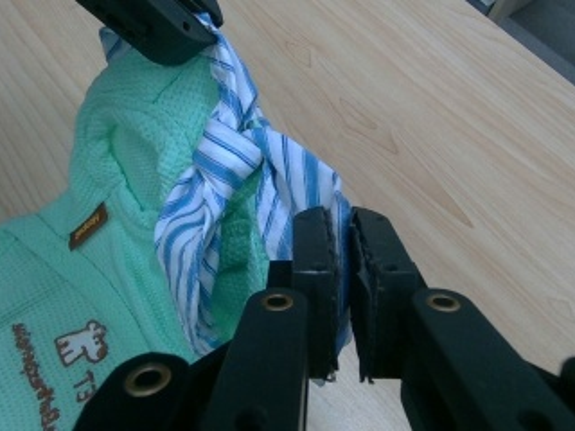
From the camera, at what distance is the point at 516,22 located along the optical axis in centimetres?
121.8

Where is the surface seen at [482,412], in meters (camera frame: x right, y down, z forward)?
(0.023, 0.023, 0.045)

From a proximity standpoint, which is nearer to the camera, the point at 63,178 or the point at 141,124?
the point at 141,124

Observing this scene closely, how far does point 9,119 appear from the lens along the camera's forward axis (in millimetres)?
259

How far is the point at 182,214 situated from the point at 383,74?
258 mm

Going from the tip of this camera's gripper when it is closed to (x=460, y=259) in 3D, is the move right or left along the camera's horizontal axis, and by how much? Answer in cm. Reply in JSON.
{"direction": "right", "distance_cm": 9.6}

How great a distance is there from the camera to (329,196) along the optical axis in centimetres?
9.0

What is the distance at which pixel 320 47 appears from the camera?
1.035 ft

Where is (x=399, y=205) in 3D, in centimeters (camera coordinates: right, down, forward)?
(7.5, -0.7, 25.6)

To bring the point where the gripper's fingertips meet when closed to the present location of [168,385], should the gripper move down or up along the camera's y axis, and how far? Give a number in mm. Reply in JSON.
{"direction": "down", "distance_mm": 17}

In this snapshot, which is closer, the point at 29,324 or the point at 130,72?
the point at 130,72

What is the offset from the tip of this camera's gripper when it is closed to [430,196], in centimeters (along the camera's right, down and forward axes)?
(8.3, -1.9, 14.9)

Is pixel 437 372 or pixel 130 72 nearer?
pixel 437 372

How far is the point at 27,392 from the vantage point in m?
0.178

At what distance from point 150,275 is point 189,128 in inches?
3.52

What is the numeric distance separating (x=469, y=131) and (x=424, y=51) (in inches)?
3.43

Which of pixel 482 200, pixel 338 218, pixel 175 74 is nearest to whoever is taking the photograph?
pixel 338 218

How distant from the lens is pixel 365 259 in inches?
3.13

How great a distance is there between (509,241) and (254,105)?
8.02 inches

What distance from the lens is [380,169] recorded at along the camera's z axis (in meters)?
0.267

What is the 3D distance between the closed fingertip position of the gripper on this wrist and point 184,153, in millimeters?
65

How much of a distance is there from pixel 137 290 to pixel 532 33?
145.9 cm

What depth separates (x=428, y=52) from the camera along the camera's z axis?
0.325 metres

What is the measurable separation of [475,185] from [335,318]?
0.234 meters

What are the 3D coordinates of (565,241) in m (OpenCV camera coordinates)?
(0.188, 0.018, 0.254)

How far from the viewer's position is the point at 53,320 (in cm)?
19.3

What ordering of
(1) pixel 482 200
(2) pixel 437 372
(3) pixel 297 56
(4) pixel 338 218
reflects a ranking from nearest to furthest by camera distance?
1. (2) pixel 437 372
2. (4) pixel 338 218
3. (1) pixel 482 200
4. (3) pixel 297 56
